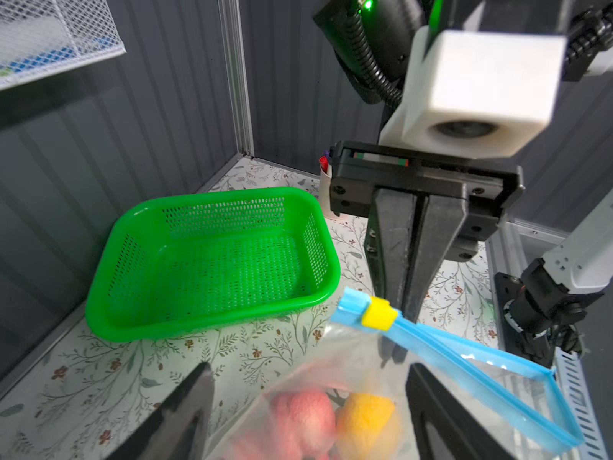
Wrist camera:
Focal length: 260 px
sensor-to-surface at 362,182 distance: 13.2 cm
nearer item, the surface at 25,71 vs the surface at 546,181: The surface at 25,71
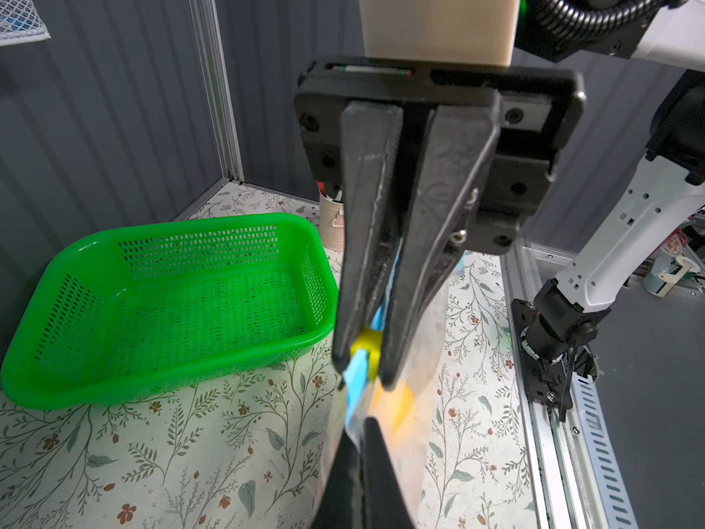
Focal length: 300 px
sensor-to-surface at 461,389 distance: 46.3 cm
nearer item, the surface at 666,344 vs the surface at 227,173: The surface at 666,344
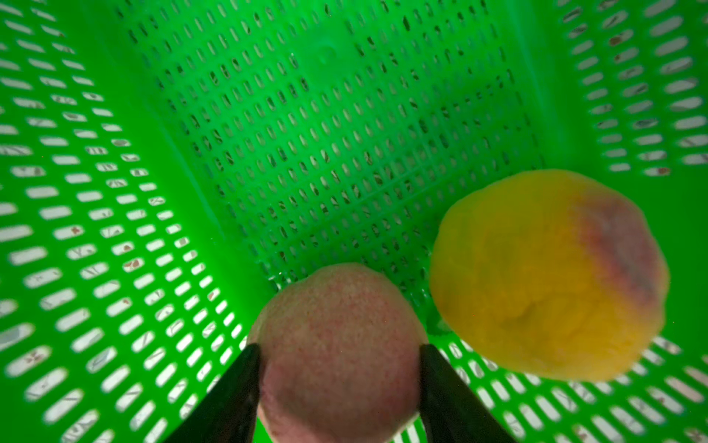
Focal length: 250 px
sensor-to-surface at 451,174 distance: 13.4 cm
nearer item, the surface at 86,261 vs the surface at 516,36: The surface at 86,261
